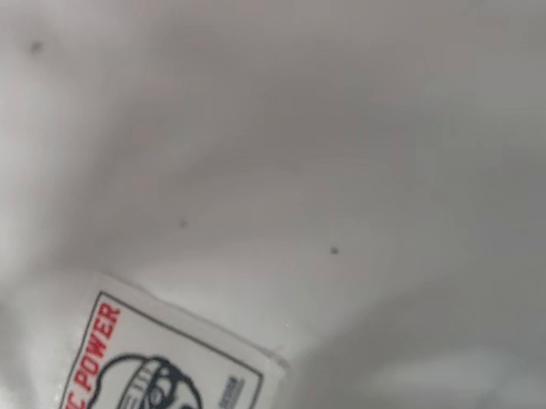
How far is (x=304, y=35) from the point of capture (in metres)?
0.094

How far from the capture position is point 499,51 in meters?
0.094

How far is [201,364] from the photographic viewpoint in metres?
0.107

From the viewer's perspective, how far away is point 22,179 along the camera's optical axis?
3.96 inches

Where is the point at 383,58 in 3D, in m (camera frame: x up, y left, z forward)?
(0.022, -0.016, 0.095)

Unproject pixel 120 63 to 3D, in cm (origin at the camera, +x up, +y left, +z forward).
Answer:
(2.4, 2.7, 9.5)

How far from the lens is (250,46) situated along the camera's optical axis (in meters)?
0.095

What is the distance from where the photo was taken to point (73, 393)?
10.9cm

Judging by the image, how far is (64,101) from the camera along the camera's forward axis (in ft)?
0.316

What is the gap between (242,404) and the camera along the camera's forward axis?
107 mm

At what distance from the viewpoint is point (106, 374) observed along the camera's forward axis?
10.8 cm

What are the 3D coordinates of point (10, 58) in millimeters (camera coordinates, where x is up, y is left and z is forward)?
(25, 48, 93)
